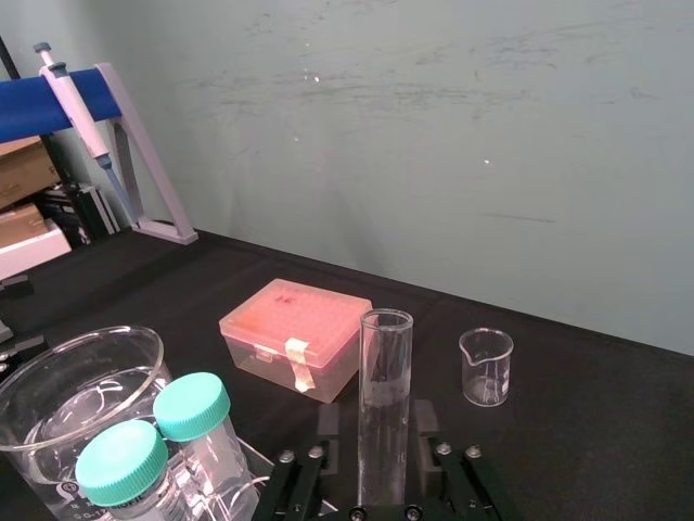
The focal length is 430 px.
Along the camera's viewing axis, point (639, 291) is 61.9 cm out.
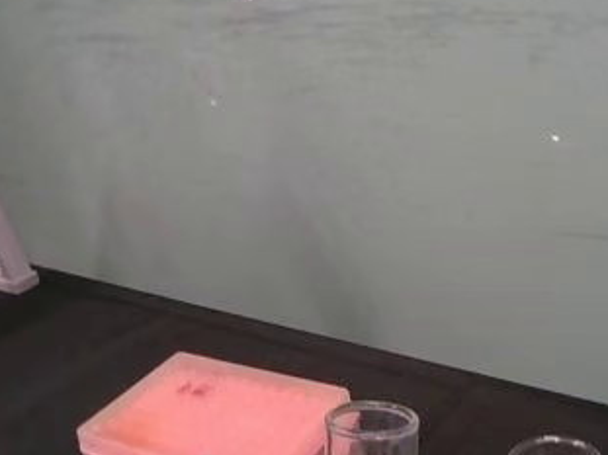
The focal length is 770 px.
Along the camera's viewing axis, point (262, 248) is 96.3 cm out.
